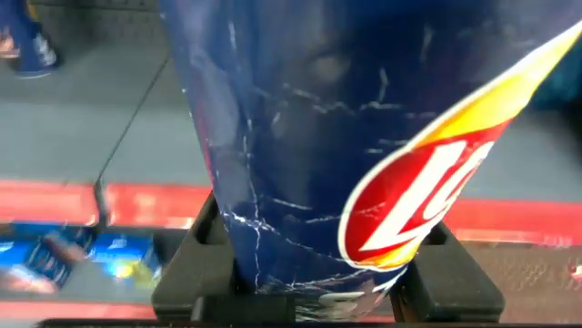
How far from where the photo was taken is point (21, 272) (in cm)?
52.4

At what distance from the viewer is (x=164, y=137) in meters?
0.34

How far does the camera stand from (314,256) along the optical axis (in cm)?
6.3

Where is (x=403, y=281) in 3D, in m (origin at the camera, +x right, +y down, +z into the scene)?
(0.031, 0.032, 0.083)

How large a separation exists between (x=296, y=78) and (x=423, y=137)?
0.02 m

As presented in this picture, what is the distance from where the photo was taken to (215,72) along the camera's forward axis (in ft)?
0.14

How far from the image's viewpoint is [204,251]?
8.1cm

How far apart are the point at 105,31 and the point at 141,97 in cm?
16.0

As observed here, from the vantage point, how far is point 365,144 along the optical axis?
4.4 centimetres

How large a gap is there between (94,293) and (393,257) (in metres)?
0.71

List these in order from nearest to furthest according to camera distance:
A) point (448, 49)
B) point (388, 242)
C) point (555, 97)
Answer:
point (448, 49) → point (388, 242) → point (555, 97)

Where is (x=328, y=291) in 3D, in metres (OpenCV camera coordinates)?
(0.009, 0.031, 0.073)

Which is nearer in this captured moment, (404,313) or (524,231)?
(404,313)

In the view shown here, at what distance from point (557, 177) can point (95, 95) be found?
58.0cm

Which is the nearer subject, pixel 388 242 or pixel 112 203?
pixel 388 242

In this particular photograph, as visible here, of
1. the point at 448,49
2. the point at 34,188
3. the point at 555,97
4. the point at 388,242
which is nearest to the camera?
the point at 448,49

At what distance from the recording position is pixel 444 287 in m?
0.07

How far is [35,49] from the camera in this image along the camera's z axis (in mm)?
388

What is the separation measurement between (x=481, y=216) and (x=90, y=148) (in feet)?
1.44

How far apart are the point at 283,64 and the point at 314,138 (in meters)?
0.01

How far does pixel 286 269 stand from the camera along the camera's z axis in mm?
68

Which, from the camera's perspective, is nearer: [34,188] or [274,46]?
[274,46]

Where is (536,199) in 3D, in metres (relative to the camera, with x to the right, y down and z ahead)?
(0.271, 0.039, 0.325)
